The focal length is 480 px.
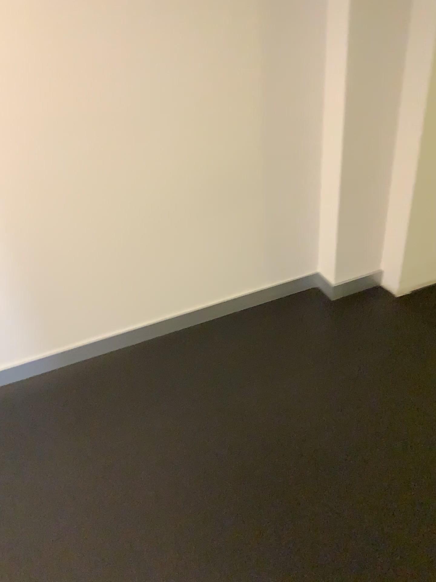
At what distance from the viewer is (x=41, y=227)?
169 cm

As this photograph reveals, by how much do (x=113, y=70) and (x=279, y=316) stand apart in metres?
1.20

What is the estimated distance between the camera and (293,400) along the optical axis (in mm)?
1771

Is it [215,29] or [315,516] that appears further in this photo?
[215,29]

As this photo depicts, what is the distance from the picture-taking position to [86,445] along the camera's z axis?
66.5 inches

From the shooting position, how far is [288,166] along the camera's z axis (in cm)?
192

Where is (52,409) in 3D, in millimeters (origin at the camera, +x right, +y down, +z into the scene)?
(-635, 457, 1837)

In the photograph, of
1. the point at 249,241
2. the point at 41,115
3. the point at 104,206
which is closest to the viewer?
the point at 41,115

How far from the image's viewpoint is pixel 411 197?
6.37ft

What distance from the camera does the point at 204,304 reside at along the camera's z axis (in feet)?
7.00

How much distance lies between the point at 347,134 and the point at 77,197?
1014 millimetres

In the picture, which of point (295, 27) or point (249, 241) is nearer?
point (295, 27)

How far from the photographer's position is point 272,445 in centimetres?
162

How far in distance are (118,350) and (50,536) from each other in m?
0.79

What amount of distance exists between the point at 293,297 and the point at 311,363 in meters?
0.43

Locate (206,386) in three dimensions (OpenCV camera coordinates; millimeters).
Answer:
(-47, 375, 1860)

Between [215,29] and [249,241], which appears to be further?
[249,241]

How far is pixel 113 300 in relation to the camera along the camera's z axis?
1.96m

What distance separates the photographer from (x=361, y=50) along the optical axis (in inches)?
64.5

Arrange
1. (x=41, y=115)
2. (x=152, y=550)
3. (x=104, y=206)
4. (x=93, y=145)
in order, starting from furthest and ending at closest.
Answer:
(x=104, y=206), (x=93, y=145), (x=41, y=115), (x=152, y=550)

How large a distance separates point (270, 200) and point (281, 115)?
0.33 m

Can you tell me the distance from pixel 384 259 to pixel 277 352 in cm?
67

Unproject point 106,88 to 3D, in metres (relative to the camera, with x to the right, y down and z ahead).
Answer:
(-0.36, -0.64, 1.53)
